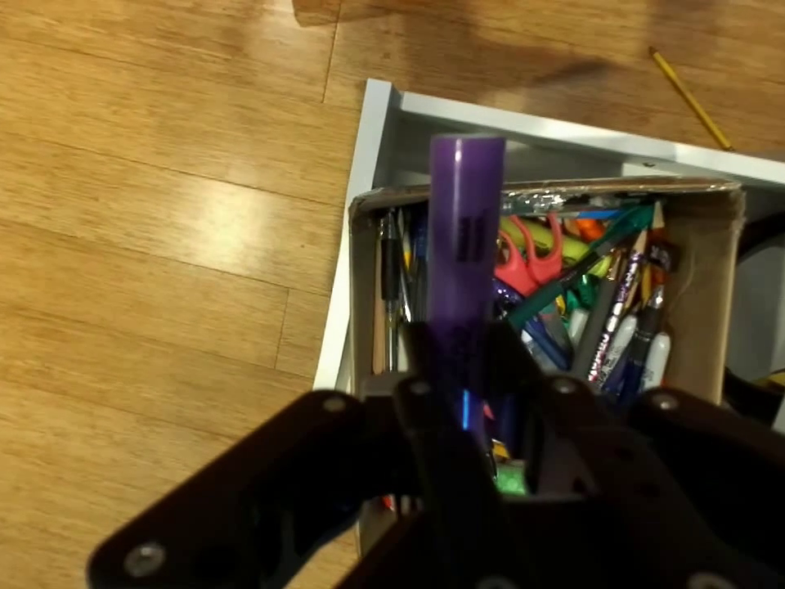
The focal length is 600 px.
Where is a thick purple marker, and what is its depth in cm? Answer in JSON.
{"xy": [467, 158], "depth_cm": 14.4}
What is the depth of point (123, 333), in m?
1.022
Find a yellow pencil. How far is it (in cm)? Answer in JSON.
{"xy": [657, 56], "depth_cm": 80.9}
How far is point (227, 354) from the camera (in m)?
1.003
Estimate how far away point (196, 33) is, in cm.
89.5
